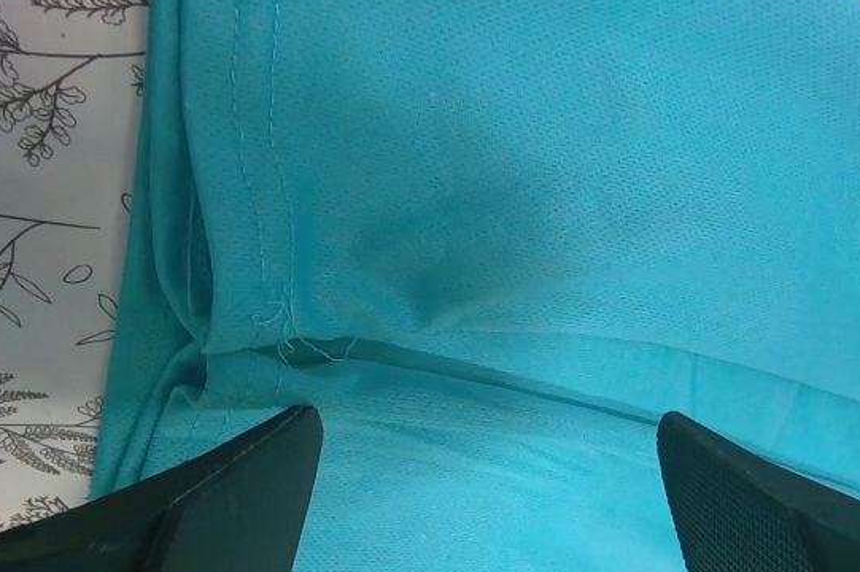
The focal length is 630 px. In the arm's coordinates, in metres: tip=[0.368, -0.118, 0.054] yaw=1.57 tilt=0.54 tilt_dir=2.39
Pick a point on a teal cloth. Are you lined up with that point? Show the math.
Teal cloth: at (499, 213)
Spot straight below the gripper: (439, 356)
Error right in the picture ~ 0.016 m
Error up in the picture ~ 0.041 m
Picture right, in the arm's axes = (cos(yaw), sin(yaw)) = (cos(1.57), sin(1.57)) = (0.001, 1.000)
Picture up, in the arm's axes = (-sin(yaw), cos(yaw)) = (-1.000, 0.001)
Move = error right * picture right + error up * picture up = 0.016 * (0.001, 1.000) + 0.041 * (-1.000, 0.001) = (-0.041, 0.016) m
Target = tip + move = (0.368, -0.118) + (-0.041, 0.016) = (0.327, -0.102) m
Distance to move = sqrt((-0.041)**2 + 0.016**2) = 0.044 m
Lined up (within 0.02 m)? 0.044 >= 0.02, so no
